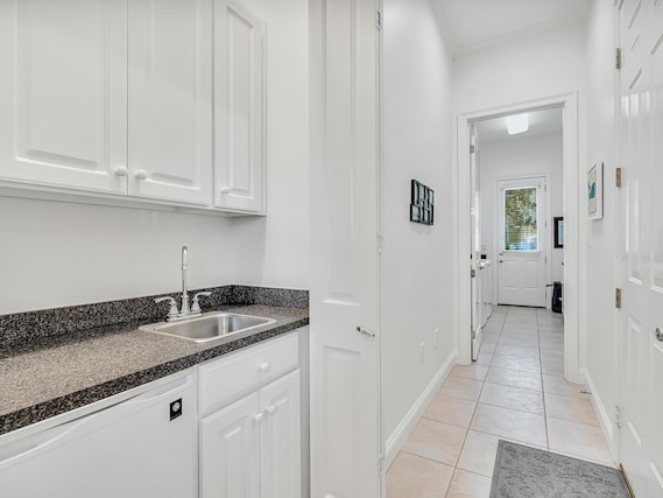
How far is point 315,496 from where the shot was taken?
5.05ft

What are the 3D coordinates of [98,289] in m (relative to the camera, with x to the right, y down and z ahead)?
(-1.01, 0.18, 1.46)

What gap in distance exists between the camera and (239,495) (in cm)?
122

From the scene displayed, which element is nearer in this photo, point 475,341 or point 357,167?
point 357,167

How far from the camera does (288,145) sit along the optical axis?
192 cm

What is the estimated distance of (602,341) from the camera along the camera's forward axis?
7.53ft

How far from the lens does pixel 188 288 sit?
1.84 meters

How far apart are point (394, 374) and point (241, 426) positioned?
1.02 meters

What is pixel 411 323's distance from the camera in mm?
2282

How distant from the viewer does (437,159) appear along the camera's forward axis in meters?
2.94

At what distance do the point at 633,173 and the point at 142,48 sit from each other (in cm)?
221

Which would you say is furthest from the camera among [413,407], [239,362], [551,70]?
[551,70]

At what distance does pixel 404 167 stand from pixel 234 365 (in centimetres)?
156

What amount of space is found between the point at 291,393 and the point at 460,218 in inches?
101

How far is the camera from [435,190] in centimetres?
284

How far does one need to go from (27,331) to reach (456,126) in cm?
355

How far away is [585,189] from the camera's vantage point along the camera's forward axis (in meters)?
2.83

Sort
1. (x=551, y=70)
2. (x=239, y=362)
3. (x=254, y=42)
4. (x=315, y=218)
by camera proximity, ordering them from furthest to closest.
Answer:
1. (x=551, y=70)
2. (x=254, y=42)
3. (x=315, y=218)
4. (x=239, y=362)

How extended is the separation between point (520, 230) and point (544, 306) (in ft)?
4.79

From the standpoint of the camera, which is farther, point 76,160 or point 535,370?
point 535,370

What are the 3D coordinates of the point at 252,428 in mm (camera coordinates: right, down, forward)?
(-302, 685, 1290)

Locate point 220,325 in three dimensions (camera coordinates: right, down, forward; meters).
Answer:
(-0.58, 0.40, 1.76)

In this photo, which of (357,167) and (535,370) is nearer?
(357,167)
